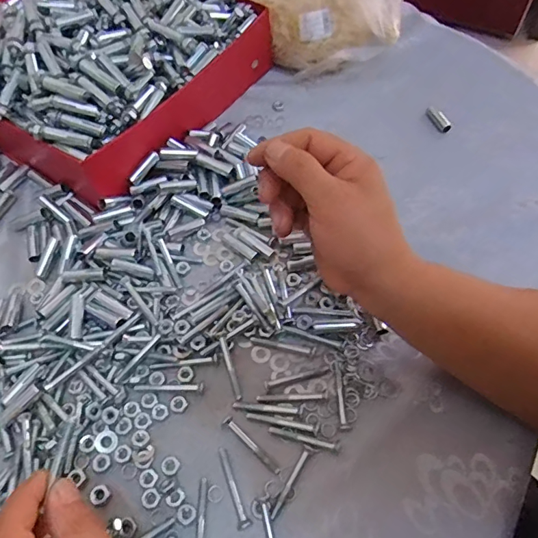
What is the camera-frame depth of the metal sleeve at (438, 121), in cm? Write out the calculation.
Edges: (428, 107), (448, 131)
True span parallel to the image plane ≈ 3.6 cm
Apparent span = √((448 - 428)² + (131 - 107)²) = 31 px
Focal length ≈ 460 px
Depth = focal length × true span / apparent span = 460 × 3.6 / 31 = 53.4 cm
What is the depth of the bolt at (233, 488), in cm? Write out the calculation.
Edges: (223, 448), (245, 528)
True span parallel to the image plane ≈ 6.0 cm
Apparent span = √((245 - 223)² + (528 - 448)²) = 83 px
Depth = focal length × true span / apparent span = 460 × 6.0 / 83 = 33.3 cm
